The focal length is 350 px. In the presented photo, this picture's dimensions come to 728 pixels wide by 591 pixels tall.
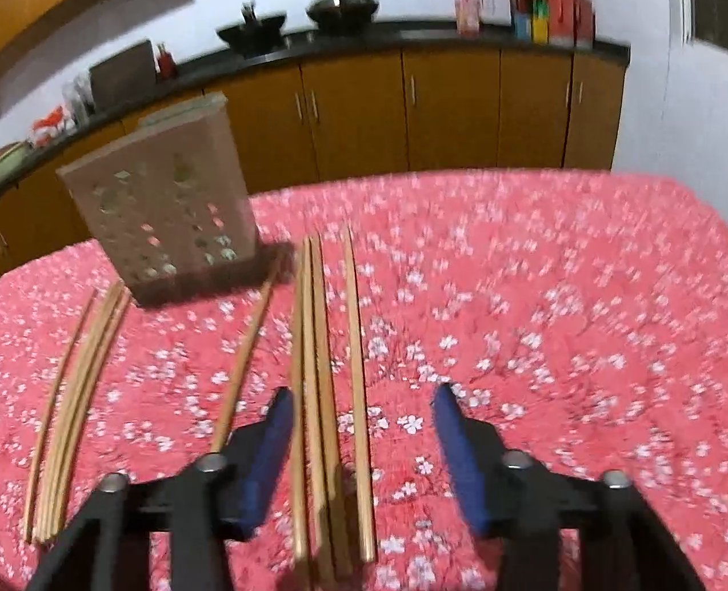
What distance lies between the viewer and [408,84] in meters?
1.168

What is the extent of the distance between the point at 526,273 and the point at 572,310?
0.049 metres

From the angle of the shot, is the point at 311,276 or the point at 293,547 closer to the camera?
the point at 293,547

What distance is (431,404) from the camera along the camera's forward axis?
18.2 cm

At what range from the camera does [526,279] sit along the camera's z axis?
9.75 inches

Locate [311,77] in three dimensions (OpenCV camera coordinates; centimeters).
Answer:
(-19.4, -80.1, 110.9)

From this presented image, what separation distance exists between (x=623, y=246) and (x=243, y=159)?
133.5 centimetres

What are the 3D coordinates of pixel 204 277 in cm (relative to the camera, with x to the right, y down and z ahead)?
(-12.9, -1.5, 26.4)

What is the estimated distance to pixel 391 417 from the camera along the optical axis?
179 millimetres

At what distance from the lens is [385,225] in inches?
12.53

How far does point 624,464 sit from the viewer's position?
0.437 feet

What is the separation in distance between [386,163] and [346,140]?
0.192m

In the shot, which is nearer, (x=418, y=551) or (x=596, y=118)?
(x=418, y=551)

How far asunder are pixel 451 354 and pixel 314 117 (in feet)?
4.136

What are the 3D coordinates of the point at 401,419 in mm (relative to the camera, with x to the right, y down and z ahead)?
(20, 65, 177)

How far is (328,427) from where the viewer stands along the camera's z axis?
0.574 ft

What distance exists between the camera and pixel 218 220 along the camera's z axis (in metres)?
0.239

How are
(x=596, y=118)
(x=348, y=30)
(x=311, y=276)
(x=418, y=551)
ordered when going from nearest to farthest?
(x=418, y=551), (x=311, y=276), (x=348, y=30), (x=596, y=118)

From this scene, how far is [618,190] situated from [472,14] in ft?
5.304

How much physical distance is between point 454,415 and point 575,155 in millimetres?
1824

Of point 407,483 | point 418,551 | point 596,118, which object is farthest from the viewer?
point 596,118

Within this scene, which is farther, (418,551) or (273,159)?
(273,159)

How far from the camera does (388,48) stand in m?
1.066
